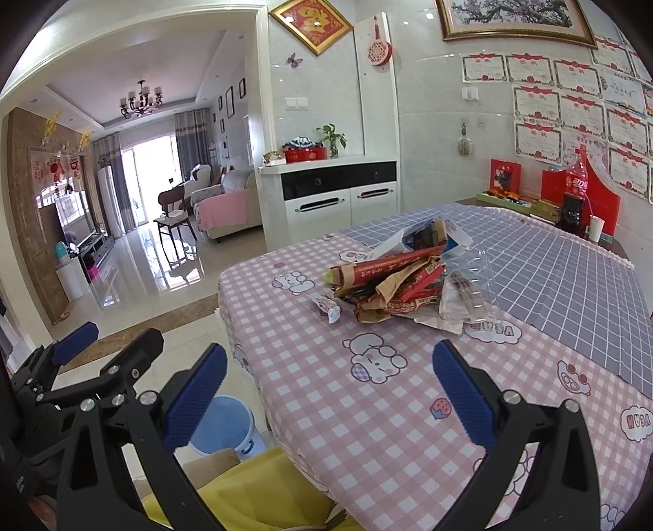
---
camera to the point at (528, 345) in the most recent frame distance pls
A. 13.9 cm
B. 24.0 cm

B.

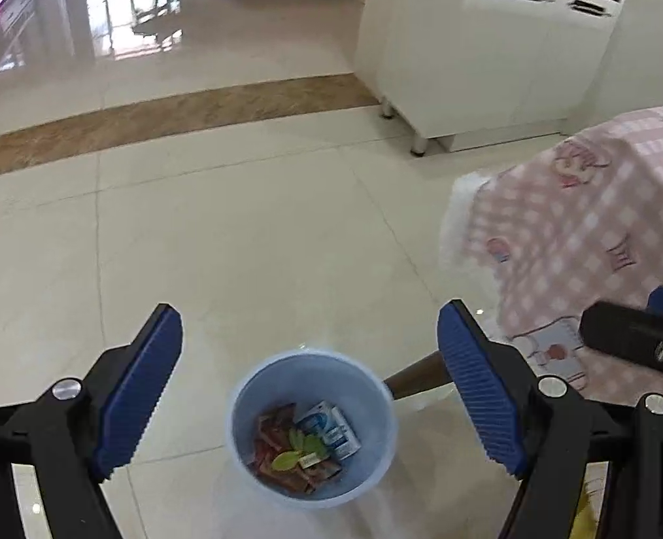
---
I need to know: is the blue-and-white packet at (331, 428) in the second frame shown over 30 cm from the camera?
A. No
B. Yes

B.

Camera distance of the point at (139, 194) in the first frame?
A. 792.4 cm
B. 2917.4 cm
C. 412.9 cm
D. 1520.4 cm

C.

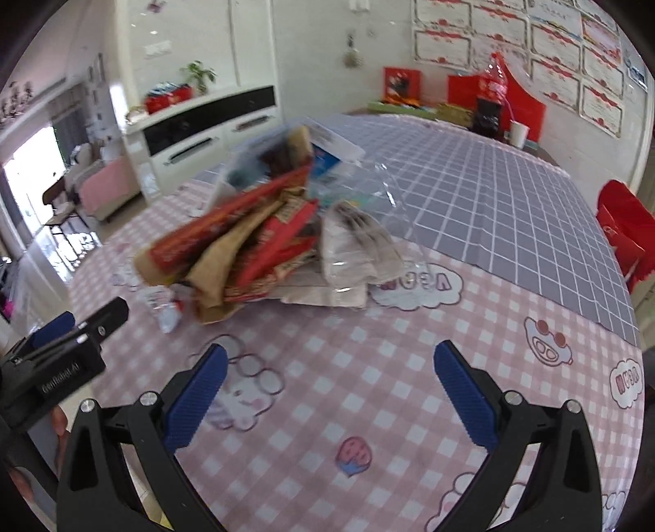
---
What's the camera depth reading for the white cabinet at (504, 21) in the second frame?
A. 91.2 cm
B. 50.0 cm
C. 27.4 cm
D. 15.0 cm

A.

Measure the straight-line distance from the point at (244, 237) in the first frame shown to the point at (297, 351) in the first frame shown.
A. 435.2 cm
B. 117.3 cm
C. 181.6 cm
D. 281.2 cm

D.

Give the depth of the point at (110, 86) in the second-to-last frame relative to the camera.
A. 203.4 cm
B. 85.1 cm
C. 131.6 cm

C.

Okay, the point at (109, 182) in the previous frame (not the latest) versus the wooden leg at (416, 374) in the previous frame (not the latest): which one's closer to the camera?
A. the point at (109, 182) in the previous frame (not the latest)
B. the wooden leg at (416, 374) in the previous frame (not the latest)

B.

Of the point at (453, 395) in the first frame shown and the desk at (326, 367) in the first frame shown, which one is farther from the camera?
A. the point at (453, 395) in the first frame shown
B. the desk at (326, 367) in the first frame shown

B.

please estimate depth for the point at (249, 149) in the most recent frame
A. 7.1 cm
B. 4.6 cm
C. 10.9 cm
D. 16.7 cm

D.

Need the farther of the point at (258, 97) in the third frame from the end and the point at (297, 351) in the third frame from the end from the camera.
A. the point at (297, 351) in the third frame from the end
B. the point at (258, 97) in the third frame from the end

B.

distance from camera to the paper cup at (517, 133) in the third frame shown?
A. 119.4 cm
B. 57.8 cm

B.

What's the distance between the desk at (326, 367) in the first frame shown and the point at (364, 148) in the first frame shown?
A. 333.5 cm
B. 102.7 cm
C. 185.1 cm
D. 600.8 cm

C.

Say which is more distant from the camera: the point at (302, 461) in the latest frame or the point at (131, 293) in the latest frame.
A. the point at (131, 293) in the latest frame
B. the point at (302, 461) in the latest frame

A.

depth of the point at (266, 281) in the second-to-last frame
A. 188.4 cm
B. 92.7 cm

B.

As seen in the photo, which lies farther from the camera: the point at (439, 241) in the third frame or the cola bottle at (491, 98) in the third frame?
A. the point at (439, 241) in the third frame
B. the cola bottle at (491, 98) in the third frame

B.

